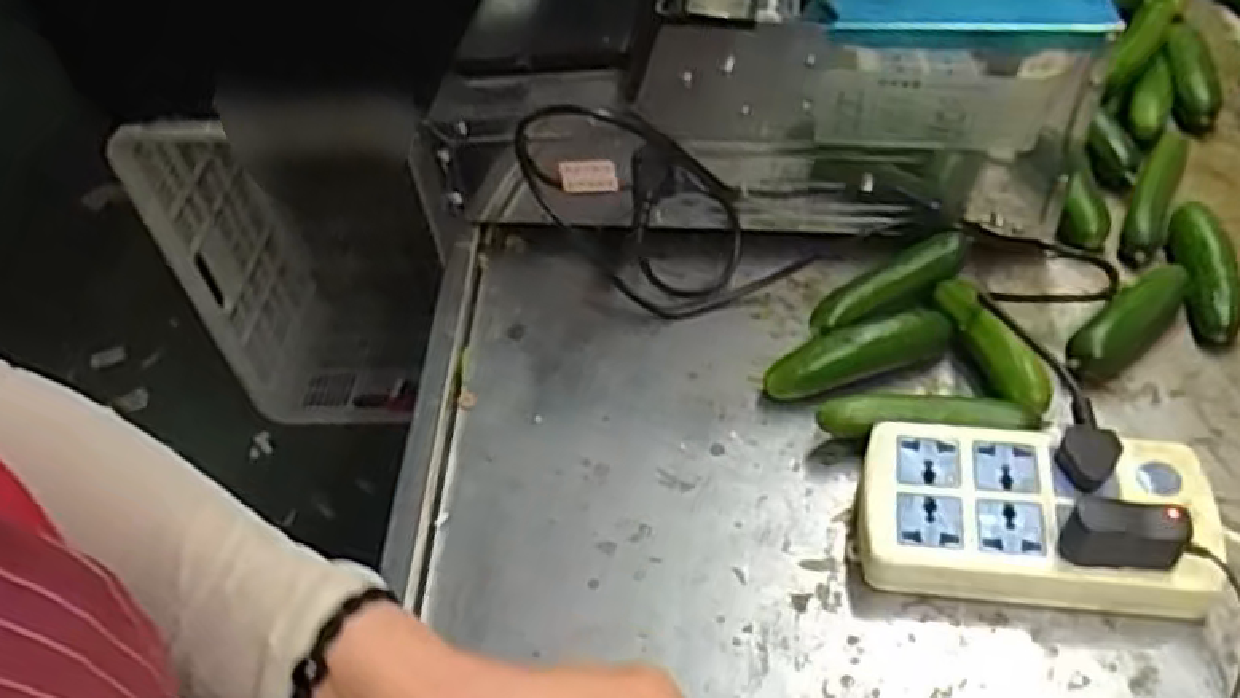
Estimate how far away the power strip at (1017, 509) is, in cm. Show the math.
Endpoints: (855, 508), (1225, 537)
Actual size ≈ 20.6 cm
Size in the image = √((1225 - 855)² + (537 - 508)²) = 371 px
Focal length ≈ 960 px
Distance from the camera = focal length · actual size / size in the image = 960 · 20.6 / 371 = 53.3 cm
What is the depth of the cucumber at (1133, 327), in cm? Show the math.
Endpoints: (1182, 269), (1075, 378)
Actual size ≈ 10.0 cm
Size in the image = √((1182 - 1075)² + (378 - 269)²) = 153 px
Distance from the camera = focal length · actual size / size in the image = 960 · 10.0 / 153 = 62.7 cm
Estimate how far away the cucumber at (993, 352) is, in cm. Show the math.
Endpoints: (935, 291), (1047, 418)
Actual size ≈ 10.8 cm
Size in the image = √((1047 - 935)² + (418 - 291)²) = 169 px
Distance from the camera = focal length · actual size / size in the image = 960 · 10.8 / 169 = 61.3 cm
